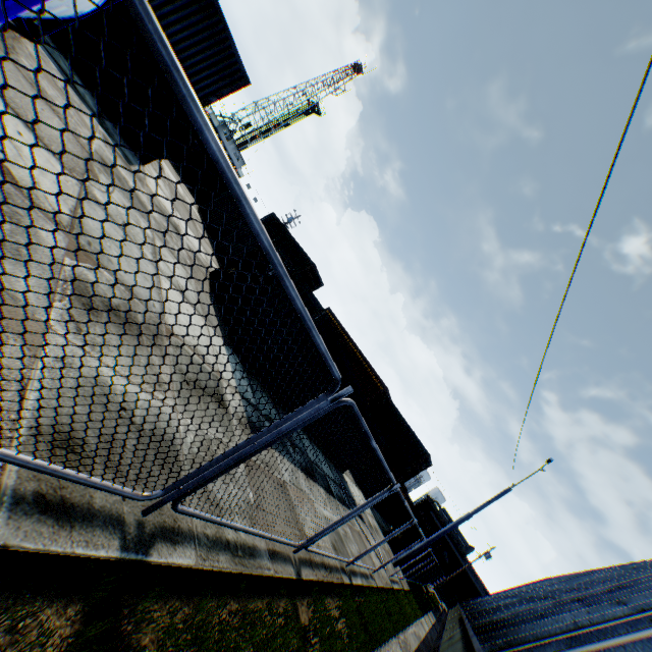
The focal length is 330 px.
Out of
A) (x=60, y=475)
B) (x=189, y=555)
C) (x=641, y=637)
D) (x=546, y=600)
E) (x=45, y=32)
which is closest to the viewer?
(x=60, y=475)

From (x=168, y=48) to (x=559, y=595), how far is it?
1618 centimetres

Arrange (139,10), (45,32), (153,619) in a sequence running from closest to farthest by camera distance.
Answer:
(139,10) → (153,619) → (45,32)

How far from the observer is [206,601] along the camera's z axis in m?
3.16

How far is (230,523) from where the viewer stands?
3918 mm

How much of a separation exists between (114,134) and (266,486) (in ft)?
38.5

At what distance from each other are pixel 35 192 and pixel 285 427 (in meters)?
4.47

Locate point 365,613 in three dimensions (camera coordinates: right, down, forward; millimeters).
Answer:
(956, 7018, 7949)

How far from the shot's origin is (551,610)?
7.74 m

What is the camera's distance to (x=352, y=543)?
1090 centimetres

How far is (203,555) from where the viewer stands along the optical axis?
3438 mm

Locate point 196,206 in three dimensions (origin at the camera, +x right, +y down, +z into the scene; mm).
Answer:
(-9226, -8503, 23156)

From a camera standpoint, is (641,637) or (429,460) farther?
(429,460)

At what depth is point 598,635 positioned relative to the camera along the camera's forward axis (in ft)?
14.9

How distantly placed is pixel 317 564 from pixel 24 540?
599 centimetres

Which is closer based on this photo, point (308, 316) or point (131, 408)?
point (308, 316)

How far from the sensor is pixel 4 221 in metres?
1.28

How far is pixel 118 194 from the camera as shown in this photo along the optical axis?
7.54m

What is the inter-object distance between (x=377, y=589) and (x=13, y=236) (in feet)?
46.0

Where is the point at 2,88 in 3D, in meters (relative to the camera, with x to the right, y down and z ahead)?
(-1.06, -0.78, 1.07)

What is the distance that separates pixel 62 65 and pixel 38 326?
10641mm

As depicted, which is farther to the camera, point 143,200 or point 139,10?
point 143,200

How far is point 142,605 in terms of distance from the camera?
99.3 inches
